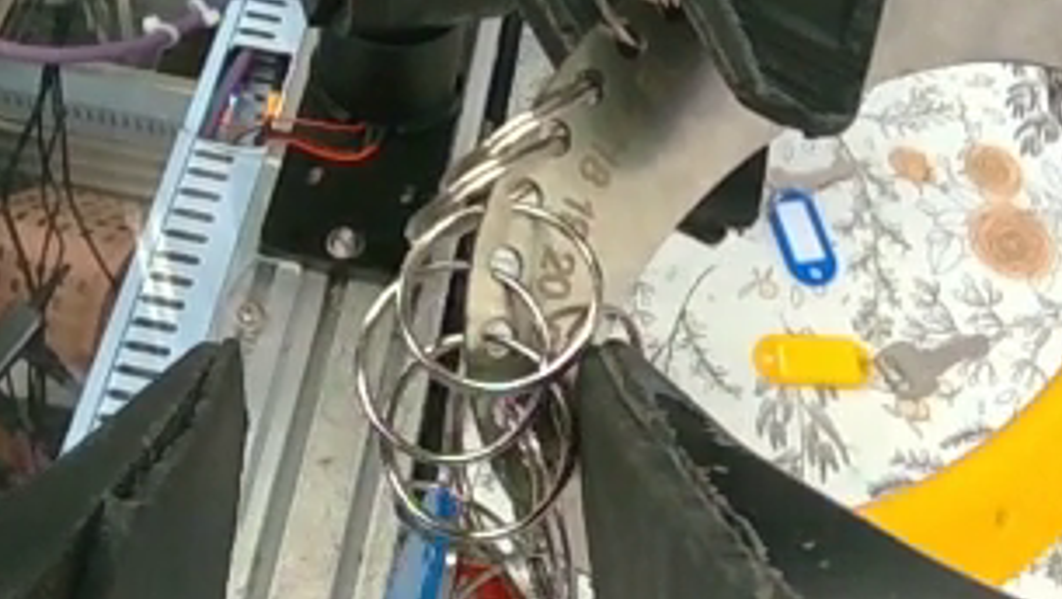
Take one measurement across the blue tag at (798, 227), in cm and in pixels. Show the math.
Physical span: about 4.3 cm
Opposite edges: (787, 193), (817, 283)
Span in the image = sqrt((817 - 787)^2 + (283 - 193)^2) = 95 px
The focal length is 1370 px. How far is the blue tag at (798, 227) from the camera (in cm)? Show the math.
Depth = focal length * physical span / span in the image = 1370 * 4.3 / 95 = 62.0 cm
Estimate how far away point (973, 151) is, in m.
0.635
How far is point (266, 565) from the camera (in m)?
0.491
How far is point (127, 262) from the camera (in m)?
0.561
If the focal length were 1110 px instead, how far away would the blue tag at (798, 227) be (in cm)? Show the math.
Depth = focal length * physical span / span in the image = 1110 * 4.3 / 95 = 50.2 cm
